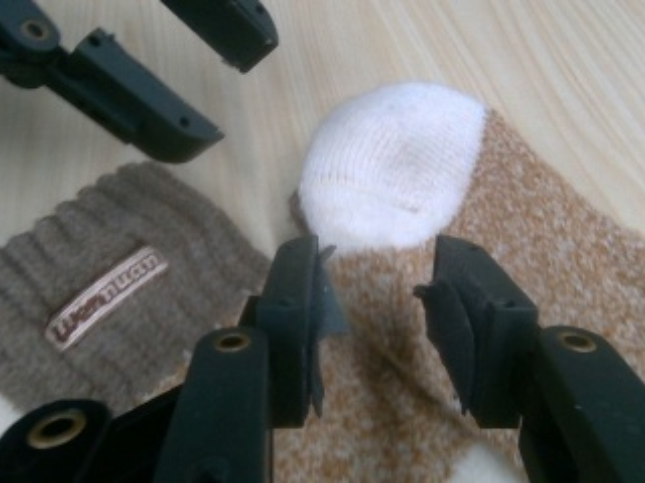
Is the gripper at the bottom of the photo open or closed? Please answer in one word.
Open
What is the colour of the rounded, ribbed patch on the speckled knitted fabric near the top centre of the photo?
The rounded patch is white.
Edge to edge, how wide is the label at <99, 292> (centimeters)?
Around 1.1 centimeters, I'd say.
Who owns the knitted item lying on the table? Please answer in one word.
Unknown
